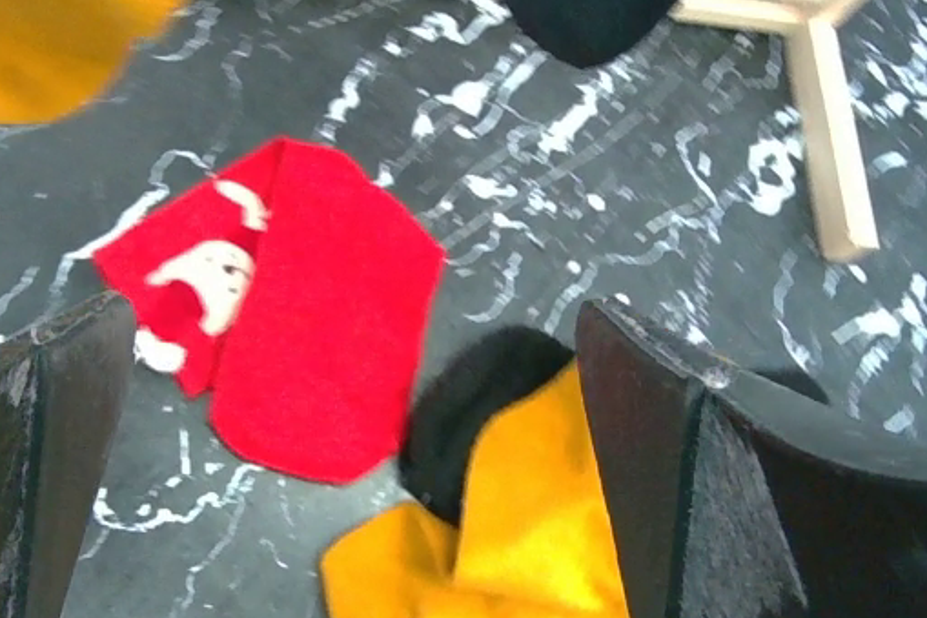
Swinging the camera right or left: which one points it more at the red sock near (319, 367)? left
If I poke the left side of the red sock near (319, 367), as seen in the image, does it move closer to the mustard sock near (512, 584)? yes
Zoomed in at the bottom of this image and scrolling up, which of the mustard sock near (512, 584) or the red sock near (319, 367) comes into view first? the mustard sock
